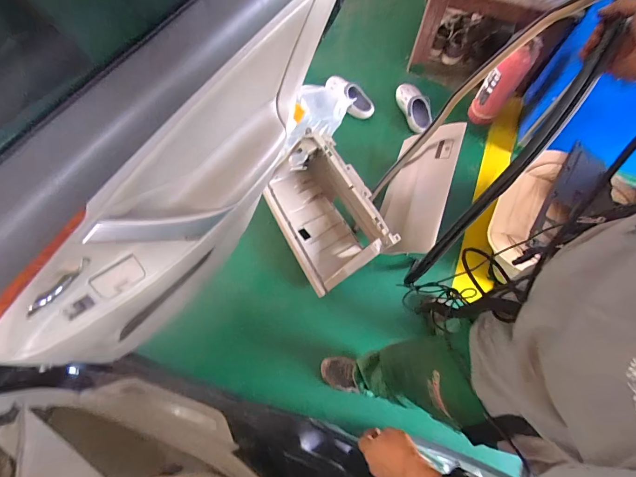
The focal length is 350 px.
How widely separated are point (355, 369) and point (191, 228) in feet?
2.73

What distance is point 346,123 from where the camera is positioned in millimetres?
1613

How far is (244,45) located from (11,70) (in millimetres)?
857

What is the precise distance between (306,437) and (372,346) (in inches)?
18.90

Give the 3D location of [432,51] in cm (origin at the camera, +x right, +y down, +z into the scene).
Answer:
(52.0, -85.0, 157.0)

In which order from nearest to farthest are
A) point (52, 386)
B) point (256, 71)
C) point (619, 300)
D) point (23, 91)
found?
1. point (619, 300)
2. point (256, 71)
3. point (52, 386)
4. point (23, 91)

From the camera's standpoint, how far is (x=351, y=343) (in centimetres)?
132.4

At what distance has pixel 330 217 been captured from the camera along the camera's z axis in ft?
4.70

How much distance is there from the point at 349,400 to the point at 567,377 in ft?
3.44

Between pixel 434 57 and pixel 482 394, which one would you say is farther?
pixel 434 57

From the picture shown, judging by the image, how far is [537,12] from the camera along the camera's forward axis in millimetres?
1304

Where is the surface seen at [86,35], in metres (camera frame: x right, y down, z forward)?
(-0.614, -0.540, 0.919)

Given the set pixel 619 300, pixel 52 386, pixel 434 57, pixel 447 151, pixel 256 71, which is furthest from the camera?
pixel 434 57

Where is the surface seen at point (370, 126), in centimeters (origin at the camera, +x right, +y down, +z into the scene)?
(25.2, -54.3, 166.9)

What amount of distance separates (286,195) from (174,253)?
0.77 meters

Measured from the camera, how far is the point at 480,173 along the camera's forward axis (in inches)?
65.27

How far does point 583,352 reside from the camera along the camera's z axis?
0.28 metres

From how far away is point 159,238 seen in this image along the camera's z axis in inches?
25.66

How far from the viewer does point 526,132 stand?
4.711 ft

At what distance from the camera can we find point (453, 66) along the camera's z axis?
1.65 meters

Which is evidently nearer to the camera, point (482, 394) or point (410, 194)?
point (482, 394)

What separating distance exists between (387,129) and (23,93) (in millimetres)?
1394

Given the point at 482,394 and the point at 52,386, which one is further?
the point at 52,386
